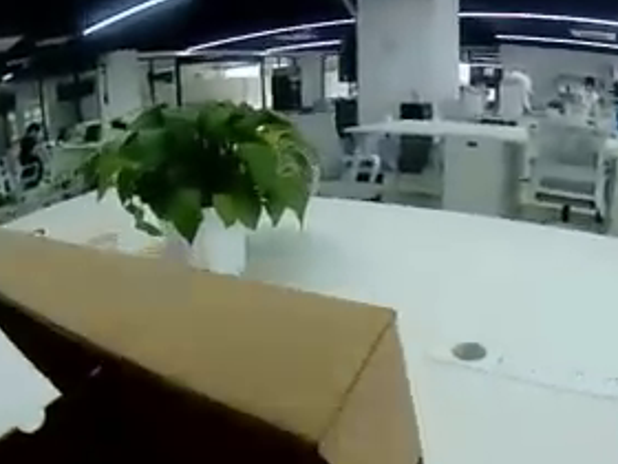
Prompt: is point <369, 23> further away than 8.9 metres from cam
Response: nope

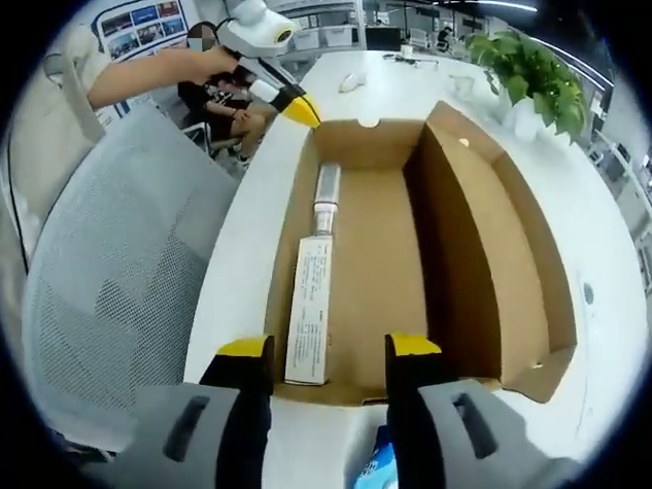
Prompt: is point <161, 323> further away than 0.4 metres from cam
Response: nope

